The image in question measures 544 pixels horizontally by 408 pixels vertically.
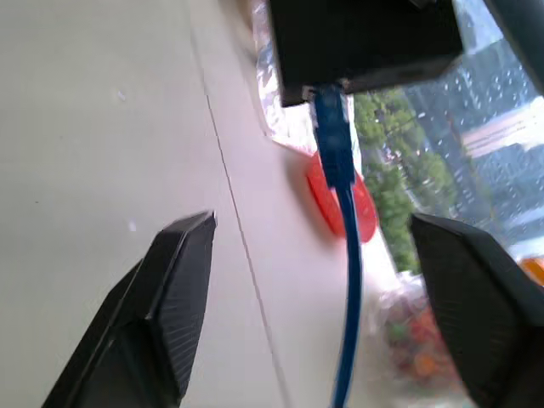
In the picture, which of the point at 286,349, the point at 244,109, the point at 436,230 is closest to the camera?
the point at 436,230

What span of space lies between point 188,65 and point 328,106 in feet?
0.950

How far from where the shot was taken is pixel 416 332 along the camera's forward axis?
337mm

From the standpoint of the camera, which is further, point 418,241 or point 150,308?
point 418,241

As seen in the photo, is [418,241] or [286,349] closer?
[418,241]

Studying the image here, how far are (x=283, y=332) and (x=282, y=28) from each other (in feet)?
0.791

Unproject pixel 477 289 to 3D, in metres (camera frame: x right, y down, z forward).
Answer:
(0.043, 0.017, 0.067)

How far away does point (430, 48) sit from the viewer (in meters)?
0.097

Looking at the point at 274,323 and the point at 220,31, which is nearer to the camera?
the point at 274,323

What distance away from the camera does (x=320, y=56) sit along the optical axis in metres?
0.102

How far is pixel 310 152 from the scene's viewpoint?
49.1cm

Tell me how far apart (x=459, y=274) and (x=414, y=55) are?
6.4 centimetres

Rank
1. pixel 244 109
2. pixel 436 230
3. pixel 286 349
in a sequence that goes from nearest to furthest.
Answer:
1. pixel 436 230
2. pixel 286 349
3. pixel 244 109

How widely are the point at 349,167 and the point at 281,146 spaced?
0.347m

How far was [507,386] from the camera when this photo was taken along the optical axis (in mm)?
62

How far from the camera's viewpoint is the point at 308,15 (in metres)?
0.101

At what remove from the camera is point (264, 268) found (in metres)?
0.300

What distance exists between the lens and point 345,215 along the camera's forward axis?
10.3 centimetres

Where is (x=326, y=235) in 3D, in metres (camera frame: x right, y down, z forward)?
(0.078, 0.041, 0.438)

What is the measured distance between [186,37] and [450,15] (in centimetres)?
33.8

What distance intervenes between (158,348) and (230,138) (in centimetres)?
30.6

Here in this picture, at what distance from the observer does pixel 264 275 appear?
295mm

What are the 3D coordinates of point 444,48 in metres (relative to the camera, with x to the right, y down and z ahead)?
(0.051, -0.045, 0.096)
